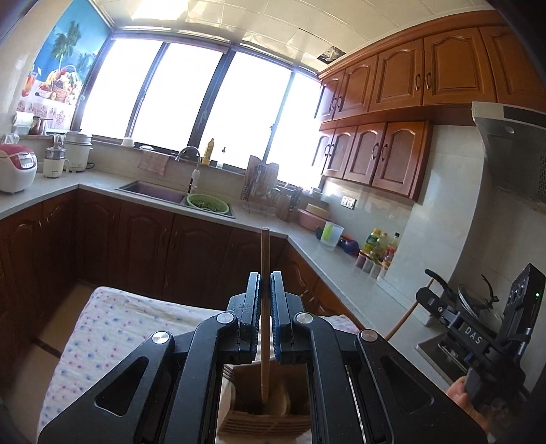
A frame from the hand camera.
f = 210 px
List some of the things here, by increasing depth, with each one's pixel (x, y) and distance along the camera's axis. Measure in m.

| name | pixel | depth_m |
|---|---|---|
| clear plastic container | [376, 267] | 1.005 |
| clear plastic container | [369, 264] | 1.056 |
| clear plastic container | [360, 261] | 1.111 |
| clear plastic container | [332, 232] | 1.264 |
| green plastic basket | [205, 202] | 1.405 |
| yellow bottle | [206, 160] | 1.616 |

